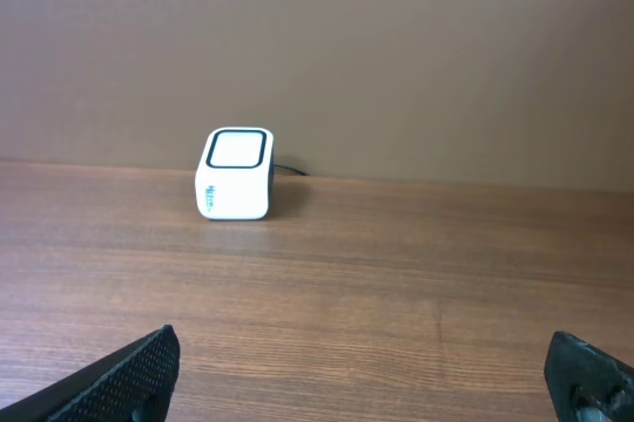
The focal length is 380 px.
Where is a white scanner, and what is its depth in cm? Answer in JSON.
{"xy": [234, 170], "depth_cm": 47.9}
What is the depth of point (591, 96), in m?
0.56
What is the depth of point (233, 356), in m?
0.30
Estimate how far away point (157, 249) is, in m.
0.43
